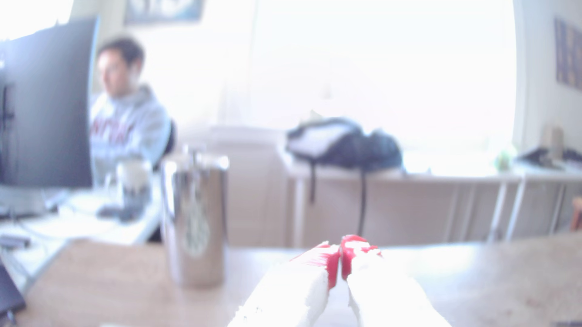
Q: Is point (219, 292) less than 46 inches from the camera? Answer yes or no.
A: yes
